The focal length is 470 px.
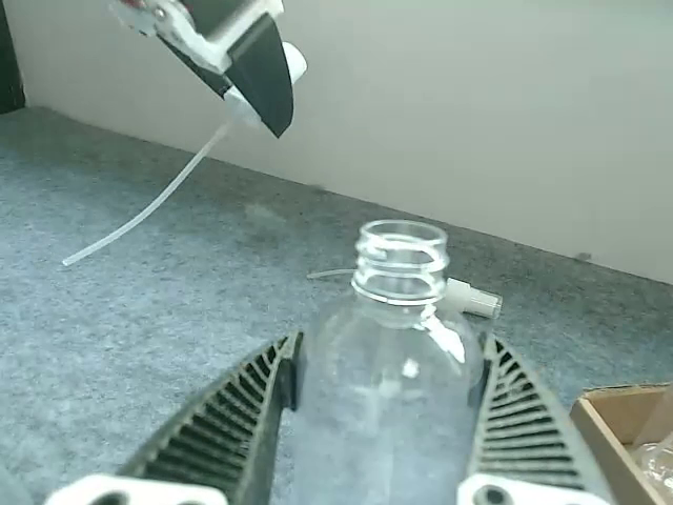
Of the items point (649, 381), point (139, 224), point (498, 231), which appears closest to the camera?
point (649, 381)

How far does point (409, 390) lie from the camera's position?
107mm

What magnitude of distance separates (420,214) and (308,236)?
0.414 ft

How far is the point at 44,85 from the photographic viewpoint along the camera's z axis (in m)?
0.638

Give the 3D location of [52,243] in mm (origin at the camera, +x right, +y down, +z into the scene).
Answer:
(-236, -8, 379)

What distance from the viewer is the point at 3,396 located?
0.250 meters

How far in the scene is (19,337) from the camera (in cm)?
28.8

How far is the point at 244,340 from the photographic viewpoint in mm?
304

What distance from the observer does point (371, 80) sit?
446 millimetres

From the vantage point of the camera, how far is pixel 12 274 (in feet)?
1.119

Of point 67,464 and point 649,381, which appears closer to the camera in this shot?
point 67,464

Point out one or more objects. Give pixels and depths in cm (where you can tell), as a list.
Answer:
- box (621, 420): 24.7 cm
- upright clear bottle (389, 359)
- pale wall (474, 115): 42.1 cm

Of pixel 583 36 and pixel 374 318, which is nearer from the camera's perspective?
pixel 374 318

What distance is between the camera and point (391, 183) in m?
0.484

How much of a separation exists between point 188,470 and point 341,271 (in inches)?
11.68

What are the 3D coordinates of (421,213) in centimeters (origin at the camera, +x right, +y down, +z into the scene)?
(7.4, -4.1, 48.4)

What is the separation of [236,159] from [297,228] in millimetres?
168

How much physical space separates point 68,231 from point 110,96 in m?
0.276
